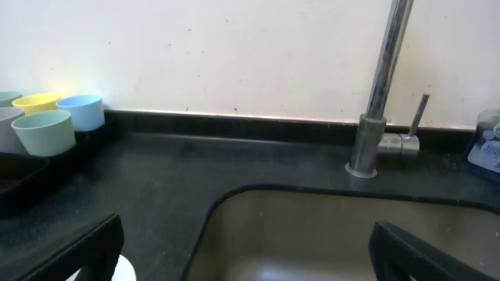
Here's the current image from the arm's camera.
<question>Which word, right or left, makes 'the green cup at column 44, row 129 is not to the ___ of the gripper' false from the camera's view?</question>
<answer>left</answer>
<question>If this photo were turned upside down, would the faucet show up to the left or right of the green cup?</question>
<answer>left</answer>
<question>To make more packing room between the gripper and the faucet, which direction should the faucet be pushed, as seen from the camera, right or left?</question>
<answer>right</answer>
